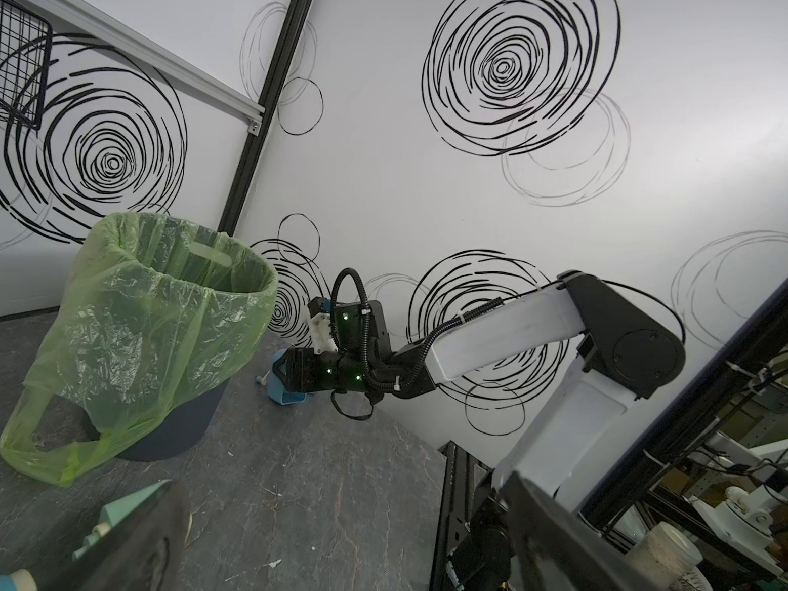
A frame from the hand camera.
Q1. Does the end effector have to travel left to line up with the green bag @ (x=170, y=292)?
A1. Yes.

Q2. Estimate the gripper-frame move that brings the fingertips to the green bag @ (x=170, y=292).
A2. 16.4 centimetres to the left / 5.0 centimetres down / 22.7 centimetres forward.

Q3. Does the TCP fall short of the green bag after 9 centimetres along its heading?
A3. Yes.

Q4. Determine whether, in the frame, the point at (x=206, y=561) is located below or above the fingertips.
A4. Below.

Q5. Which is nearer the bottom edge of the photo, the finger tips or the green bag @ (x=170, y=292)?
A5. The finger tips.

